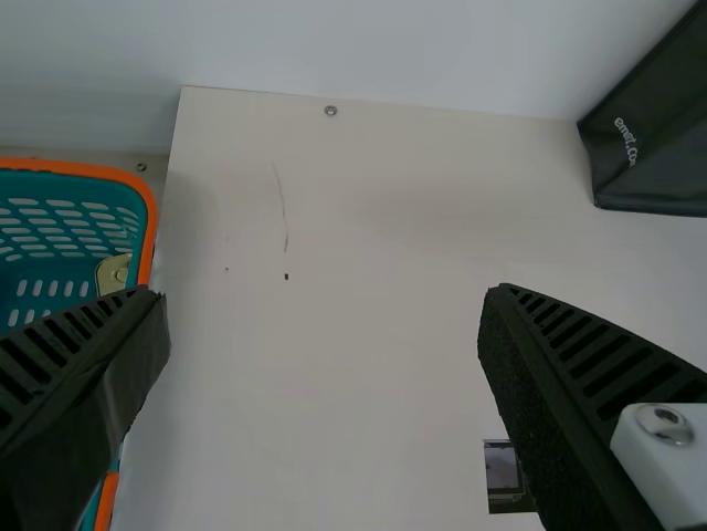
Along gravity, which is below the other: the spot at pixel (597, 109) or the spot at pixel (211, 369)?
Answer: The spot at pixel (211, 369)
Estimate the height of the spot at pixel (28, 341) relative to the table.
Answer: ~31.7 cm
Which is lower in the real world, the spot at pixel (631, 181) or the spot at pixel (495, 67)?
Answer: The spot at pixel (631, 181)
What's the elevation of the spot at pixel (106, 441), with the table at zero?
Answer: ~31.2 cm
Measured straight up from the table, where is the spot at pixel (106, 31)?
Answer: ~6.6 cm
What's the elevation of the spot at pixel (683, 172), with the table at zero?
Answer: ~6.8 cm
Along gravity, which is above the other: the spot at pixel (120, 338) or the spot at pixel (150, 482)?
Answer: The spot at pixel (120, 338)
